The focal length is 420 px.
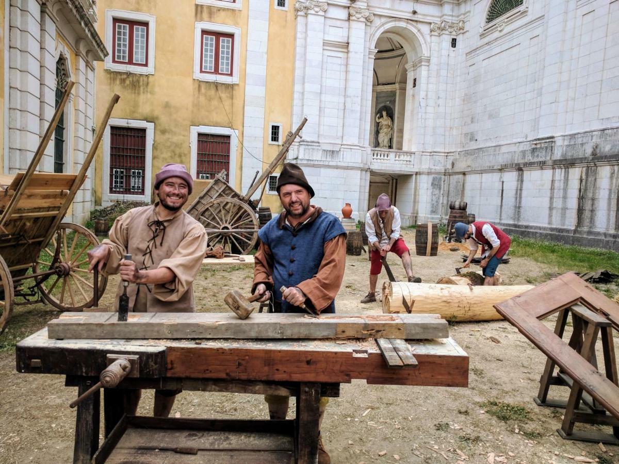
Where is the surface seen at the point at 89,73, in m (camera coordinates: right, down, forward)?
(-8.04, -5.80, 15.48)

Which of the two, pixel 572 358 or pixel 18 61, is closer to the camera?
pixel 572 358

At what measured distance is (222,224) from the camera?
10.4 metres

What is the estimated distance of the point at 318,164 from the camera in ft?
62.7

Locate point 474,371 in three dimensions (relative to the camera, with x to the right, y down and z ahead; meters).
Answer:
(1.81, 1.53, 4.65)

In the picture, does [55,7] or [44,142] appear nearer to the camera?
[44,142]

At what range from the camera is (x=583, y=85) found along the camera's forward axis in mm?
14180

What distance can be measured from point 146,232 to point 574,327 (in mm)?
3764

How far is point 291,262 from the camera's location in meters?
2.90

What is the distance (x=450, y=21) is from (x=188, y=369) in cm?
2313

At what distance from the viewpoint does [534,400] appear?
13.2 ft

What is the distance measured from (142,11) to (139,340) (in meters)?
19.2

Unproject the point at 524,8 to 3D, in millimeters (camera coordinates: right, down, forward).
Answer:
(8607, -8959, 16969)

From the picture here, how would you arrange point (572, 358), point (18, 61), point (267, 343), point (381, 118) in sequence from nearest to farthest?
point (267, 343), point (572, 358), point (18, 61), point (381, 118)

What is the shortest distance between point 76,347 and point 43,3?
11.3 meters

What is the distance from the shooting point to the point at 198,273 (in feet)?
29.2

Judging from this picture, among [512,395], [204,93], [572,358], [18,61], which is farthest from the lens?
[204,93]

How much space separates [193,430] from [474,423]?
7.70 ft

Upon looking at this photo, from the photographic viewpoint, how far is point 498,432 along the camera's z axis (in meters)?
3.46

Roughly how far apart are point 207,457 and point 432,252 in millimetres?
11110

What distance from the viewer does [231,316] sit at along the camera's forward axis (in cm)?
243

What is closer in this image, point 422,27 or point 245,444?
point 245,444

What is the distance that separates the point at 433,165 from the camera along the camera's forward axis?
2120cm
